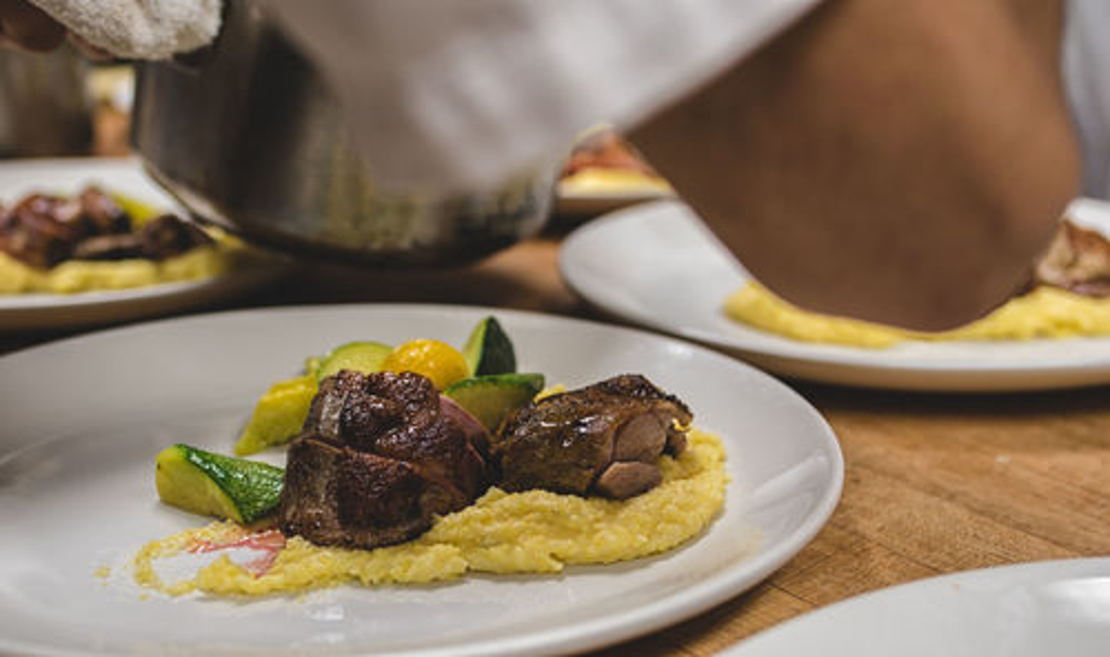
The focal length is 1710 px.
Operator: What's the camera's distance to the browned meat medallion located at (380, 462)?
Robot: 47.5 centimeters
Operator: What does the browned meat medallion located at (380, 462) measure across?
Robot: 5.9 centimeters
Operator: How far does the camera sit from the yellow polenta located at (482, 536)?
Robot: 46.2 centimeters
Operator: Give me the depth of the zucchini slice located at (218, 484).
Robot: 48.9 centimeters
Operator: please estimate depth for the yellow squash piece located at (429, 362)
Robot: 54.7 centimeters
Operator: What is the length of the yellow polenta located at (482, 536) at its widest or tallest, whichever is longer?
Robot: 16.1 centimeters
